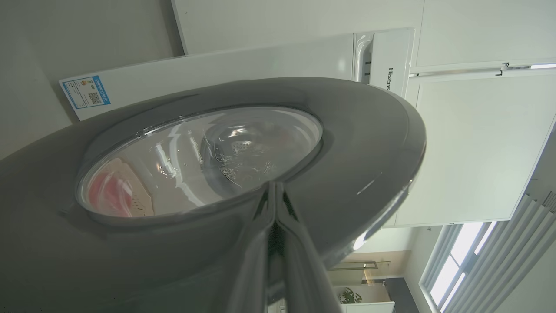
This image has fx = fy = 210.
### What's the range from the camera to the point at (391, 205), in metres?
0.094

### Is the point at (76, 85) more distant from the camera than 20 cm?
Yes.

